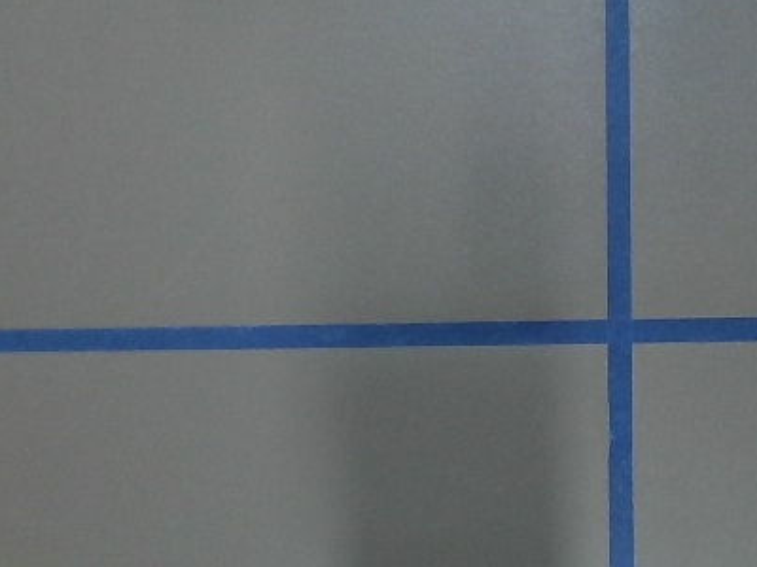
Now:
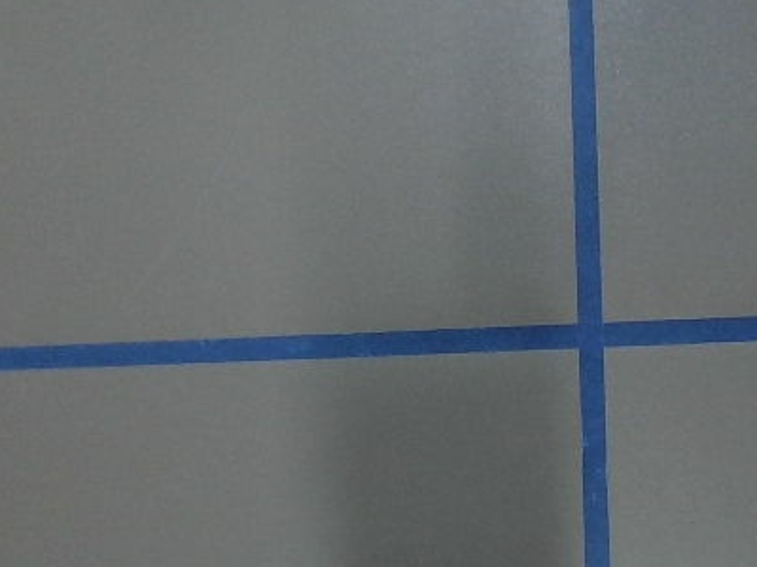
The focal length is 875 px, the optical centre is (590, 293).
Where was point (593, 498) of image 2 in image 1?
[618, 489]
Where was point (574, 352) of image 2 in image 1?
[603, 347]
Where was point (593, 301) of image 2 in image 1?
[623, 298]
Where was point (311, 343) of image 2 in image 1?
[345, 331]
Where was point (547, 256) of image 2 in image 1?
[579, 252]
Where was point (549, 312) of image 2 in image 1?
[579, 308]
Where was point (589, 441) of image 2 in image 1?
[616, 434]
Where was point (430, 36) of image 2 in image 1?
[468, 34]
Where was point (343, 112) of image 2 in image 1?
[381, 106]
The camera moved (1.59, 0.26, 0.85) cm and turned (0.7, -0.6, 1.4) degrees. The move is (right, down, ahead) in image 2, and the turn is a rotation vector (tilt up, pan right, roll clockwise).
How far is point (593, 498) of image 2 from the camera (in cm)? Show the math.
Same point in image 1: (618, 489)
Lens distortion: small
With the camera's turn undone = (618, 489) rotated by (-0.7, 0.6, -1.4) degrees = (632, 499)
Parallax in x = 632 - 593 = 39 px
Pixels from centre = 632 - 590 = 42 px
Depth = (focal length * move right - pixels from centre * move ahead) / parallax = (875 * 1.59 - 42 * 0.85) / 39 = (1391.25 - 35.7) / 39 = 1355.55 / 39 = 34.8 cm
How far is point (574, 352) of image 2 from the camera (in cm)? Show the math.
Same point in image 1: (603, 347)
Lens distortion: small
With the camera's turn undone = (603, 347) rotated by (-0.7, 0.6, -1.4) degrees = (614, 357)
Parallax in x = 614 - 574 = 40 px
Pixels from centre = 614 - 590 = 24 px
Depth = (focal length * move right - pixels from centre * move ahead) / parallax = (875 * 1.59 - 24 * 0.85) / 40 = (1391.25 - 20.4) / 40 = 1370.85 / 40 = 34.3 cm
